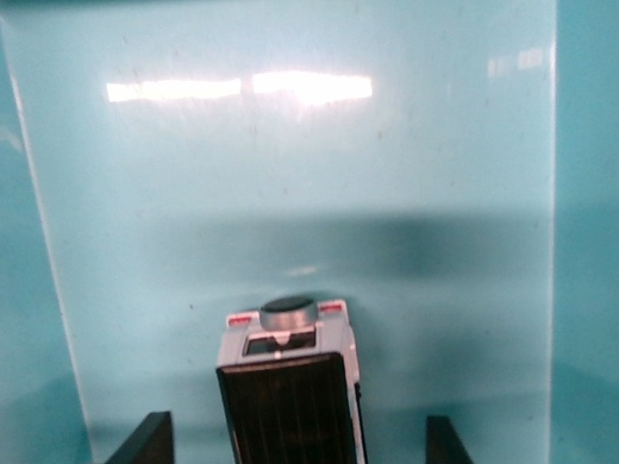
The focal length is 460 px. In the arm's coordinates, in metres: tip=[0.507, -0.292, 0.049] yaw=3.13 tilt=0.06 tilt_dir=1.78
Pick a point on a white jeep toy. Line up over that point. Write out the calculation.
White jeep toy: at (293, 439)
Where the gripper would land: (303, 430)
Gap right in the picture ≈ -0.003 m
Gap up in the picture ≈ 0.000 m
Picture right, in the arm's axes = (cos(yaw), sin(yaw)) = (cos(3.13), sin(3.13)) = (-1.000, 0.012)
Picture up, in the arm's axes = (-sin(yaw), cos(yaw)) = (-0.012, -1.000)
Move = gap right * picture right + gap up * picture up = -0.003 * (-1.000, 0.012) + 0.000 * (-0.012, -1.000) = (0.003, 0.000) m
Goal = tip + move = (0.507, -0.292) + (0.003, 0.000) = (0.510, -0.292) m
Distance to move = sqrt(0.003^2 + 0.000^2) = 0.003 m
Already lined up (within 0.02 m)? 0.003 < 0.02, so yes
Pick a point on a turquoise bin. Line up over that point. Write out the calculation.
Turquoise bin: at (617, 274)
Where the gripper would land: (303, 430)
Gap right in the picture ≈ 0.115 m
Gap up in the picture ≈ 0.053 m
Picture right, in the arm's axes = (cos(yaw), sin(yaw)) = (cos(3.13), sin(3.13)) = (-1.000, 0.012)
Picture up, in the arm's axes = (-sin(yaw), cos(yaw)) = (-0.012, -1.000)
Move = gap right * picture right + gap up * picture up = 0.115 * (-1.000, 0.012) + 0.053 * (-0.012, -1.000) = (-0.116, -0.052) m
Goal = tip + move = (0.507, -0.292) + (-0.116, -0.052) = (0.391, -0.344) m
Distance to move = sqrt((-0.116)^2 + (-0.052)^2) = 0.127 m
Already lined up (within 0.02 m)? 0.127 >= 0.02, so no
